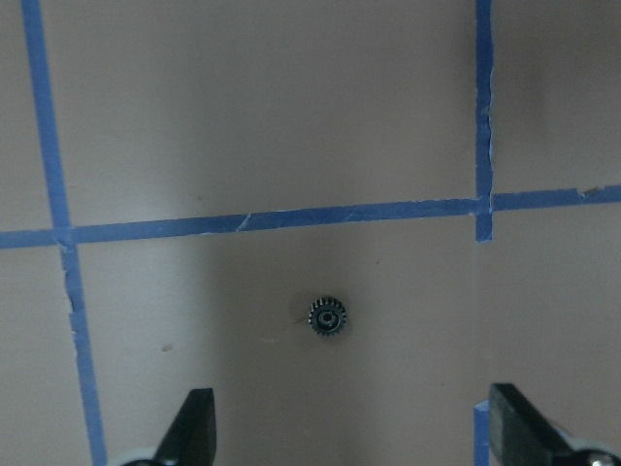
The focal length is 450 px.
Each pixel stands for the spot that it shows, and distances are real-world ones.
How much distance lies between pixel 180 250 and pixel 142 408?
0.103 m

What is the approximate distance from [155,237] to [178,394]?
0.324 ft

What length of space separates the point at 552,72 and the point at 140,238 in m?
0.251

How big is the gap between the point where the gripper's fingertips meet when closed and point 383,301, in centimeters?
11.5

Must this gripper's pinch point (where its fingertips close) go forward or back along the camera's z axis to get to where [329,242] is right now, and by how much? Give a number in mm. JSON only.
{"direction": "forward", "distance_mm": 103}

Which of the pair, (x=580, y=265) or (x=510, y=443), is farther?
(x=580, y=265)

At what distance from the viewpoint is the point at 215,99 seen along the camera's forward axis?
9.79 inches

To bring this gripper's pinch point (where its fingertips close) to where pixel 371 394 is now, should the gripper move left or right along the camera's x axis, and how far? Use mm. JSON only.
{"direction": "right", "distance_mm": 24}

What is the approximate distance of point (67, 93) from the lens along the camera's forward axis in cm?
24.7

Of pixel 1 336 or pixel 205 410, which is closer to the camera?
pixel 205 410

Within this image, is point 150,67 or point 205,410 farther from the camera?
point 150,67

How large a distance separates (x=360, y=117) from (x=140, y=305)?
169mm

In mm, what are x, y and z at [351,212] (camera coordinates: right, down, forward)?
(22, -13, 260)

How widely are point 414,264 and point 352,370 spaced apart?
76 millimetres

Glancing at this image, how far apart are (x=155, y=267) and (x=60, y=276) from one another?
5.6 centimetres

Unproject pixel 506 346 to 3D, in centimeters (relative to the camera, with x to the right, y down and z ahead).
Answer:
(11.9, 6.8, 27.5)

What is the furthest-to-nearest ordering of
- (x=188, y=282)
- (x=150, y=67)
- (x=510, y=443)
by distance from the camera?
(x=188, y=282)
(x=150, y=67)
(x=510, y=443)

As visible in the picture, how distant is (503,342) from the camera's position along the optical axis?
275 millimetres

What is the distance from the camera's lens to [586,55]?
0.248 m

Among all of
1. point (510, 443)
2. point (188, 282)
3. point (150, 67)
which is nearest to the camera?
point (510, 443)

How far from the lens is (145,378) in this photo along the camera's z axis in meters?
0.275

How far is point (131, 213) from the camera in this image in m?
0.258

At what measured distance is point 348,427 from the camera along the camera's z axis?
0.283 meters

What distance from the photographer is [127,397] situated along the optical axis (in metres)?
0.277

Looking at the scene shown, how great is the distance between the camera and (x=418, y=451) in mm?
286

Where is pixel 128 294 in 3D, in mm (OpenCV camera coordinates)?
(-109, 35, 266)

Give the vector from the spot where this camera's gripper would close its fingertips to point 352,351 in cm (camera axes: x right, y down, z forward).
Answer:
(1.2, 1.4, 11.4)
